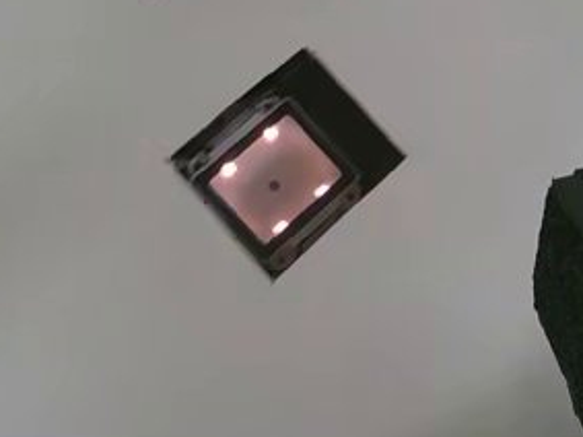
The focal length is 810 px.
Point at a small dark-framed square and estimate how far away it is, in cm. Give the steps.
Pixel: (283, 163)
Edge pixels: (221, 219), (354, 101)
Span in pixels = sqrt((354 - 221)**2 + (219 - 101)**2) = 178 px
Real span ~ 6.9 cm
Depth = focal length * real span / span in pixels = 810 * 6.9 / 178 = 31.4 cm
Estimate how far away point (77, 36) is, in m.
0.311
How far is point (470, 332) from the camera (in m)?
0.303
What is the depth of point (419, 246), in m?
0.308
